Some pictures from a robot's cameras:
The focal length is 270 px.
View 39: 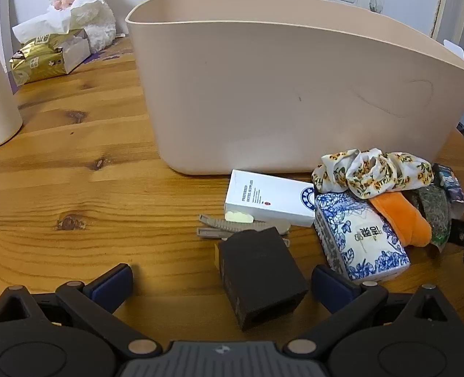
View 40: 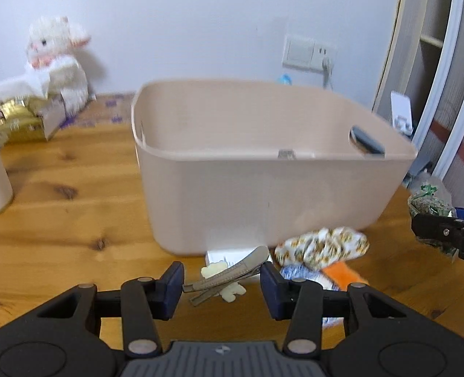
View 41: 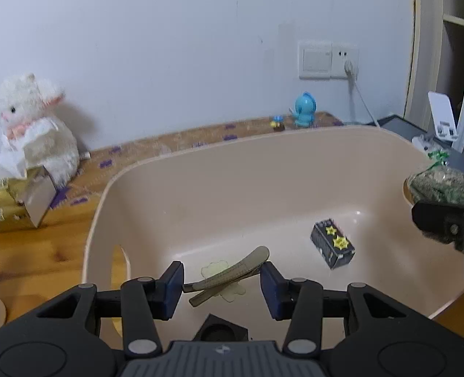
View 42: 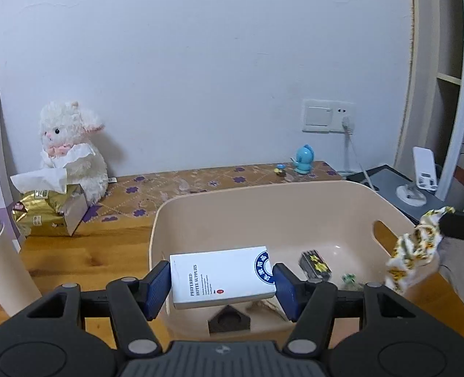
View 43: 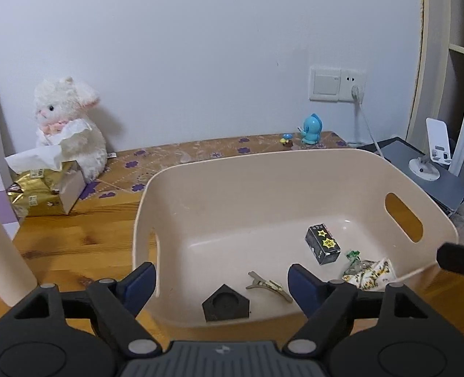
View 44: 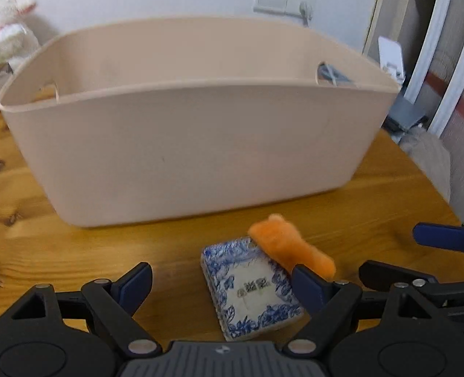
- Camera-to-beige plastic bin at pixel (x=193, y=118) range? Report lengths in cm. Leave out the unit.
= 13.4
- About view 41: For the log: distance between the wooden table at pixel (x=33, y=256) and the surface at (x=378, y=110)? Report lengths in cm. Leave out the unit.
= 86.7
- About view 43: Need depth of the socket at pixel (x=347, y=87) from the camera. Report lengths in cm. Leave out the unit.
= 64.0
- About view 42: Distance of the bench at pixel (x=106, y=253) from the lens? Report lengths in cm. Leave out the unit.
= 40.0
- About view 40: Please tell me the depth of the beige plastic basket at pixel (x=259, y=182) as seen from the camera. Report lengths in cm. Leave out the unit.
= 19.6
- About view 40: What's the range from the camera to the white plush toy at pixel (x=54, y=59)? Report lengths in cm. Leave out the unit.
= 41.5
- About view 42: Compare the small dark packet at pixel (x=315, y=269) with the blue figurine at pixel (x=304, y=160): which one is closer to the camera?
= small dark packet
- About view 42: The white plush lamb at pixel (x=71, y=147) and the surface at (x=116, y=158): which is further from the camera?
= surface at (x=116, y=158)
